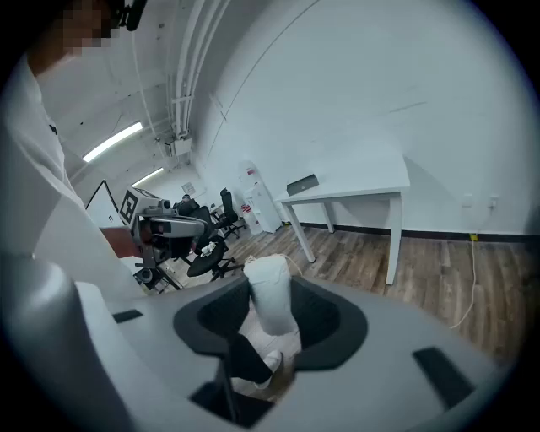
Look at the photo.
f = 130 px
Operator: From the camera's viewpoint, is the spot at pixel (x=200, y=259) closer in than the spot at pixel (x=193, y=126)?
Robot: yes
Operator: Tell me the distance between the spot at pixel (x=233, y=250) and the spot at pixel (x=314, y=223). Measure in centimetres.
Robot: about 151 centimeters
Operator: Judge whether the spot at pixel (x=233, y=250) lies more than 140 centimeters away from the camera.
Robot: yes
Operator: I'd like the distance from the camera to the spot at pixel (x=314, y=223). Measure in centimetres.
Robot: about 163 centimeters
